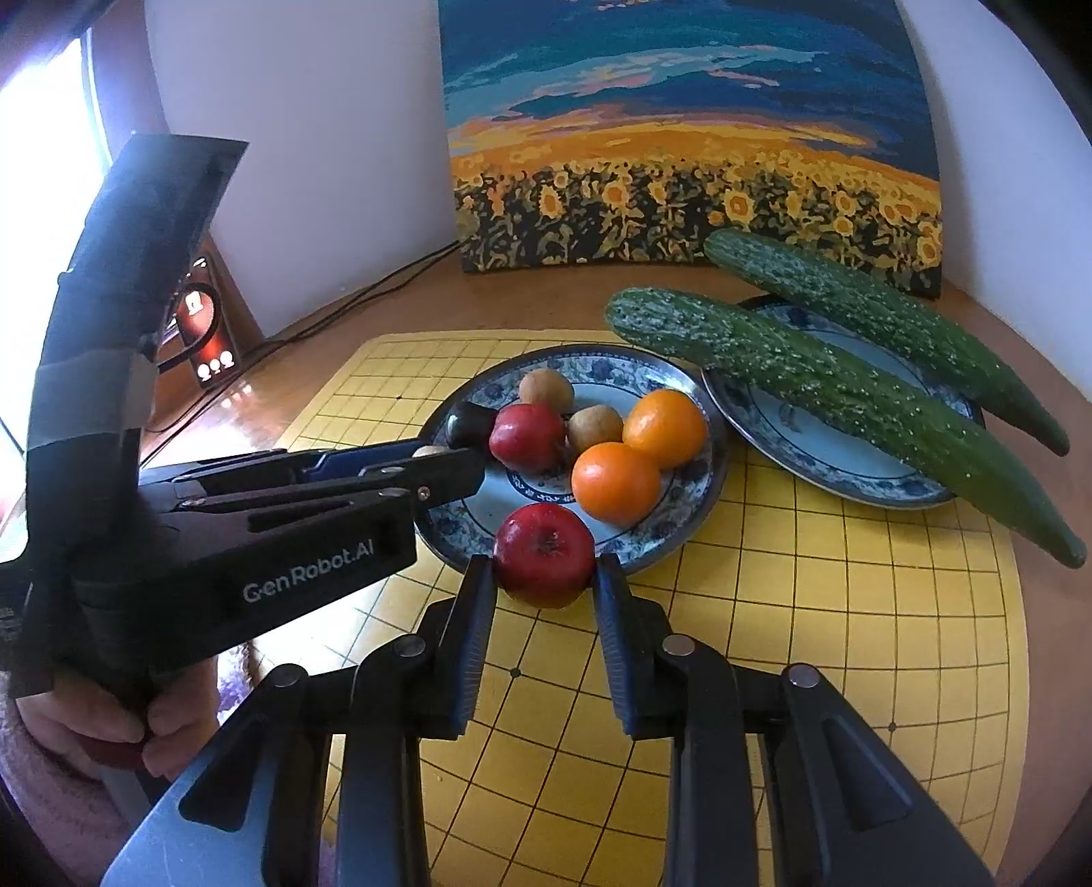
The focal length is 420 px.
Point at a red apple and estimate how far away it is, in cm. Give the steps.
Pixel: (544, 553)
Endpoints: (544, 503), (544, 607)
Apparent size = 607 − 503 = 104 px
Real size ≈ 2.9 cm
Distance from the camera = focal length × real size / apparent size = 420 × 2.9 / 104 = 11.7 cm
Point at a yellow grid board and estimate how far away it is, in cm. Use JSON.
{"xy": [555, 820], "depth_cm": 9.6}
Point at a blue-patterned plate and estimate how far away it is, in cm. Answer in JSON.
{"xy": [615, 376], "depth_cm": 22.3}
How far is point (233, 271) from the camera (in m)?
0.379
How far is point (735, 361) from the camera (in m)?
0.166
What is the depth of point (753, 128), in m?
0.244
